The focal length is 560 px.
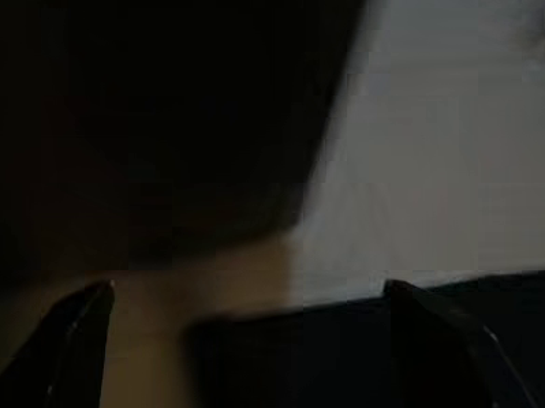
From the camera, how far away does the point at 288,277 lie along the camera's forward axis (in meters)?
0.889

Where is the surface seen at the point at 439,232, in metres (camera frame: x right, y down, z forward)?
(0.283, 0.051, 0.990)

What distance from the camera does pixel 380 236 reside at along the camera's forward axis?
38.04 inches

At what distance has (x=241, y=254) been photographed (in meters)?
0.910

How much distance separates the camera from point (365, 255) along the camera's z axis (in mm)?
936

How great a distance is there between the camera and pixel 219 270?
88.5cm

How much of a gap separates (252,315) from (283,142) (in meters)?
0.264

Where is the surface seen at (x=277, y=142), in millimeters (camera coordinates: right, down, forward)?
(6, -82, 772)

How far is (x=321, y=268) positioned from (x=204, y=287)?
0.630 feet

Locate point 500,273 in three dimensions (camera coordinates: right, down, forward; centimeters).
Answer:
(36.9, 11.5, 94.4)

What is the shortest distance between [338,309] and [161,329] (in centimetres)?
27.0

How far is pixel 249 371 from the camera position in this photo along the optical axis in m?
0.788

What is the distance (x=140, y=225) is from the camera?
2.589 ft

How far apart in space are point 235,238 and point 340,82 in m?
0.290

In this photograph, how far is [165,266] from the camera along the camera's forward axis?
878 millimetres

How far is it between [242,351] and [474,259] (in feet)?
1.391

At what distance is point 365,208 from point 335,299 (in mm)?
201

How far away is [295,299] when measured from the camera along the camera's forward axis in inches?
34.12
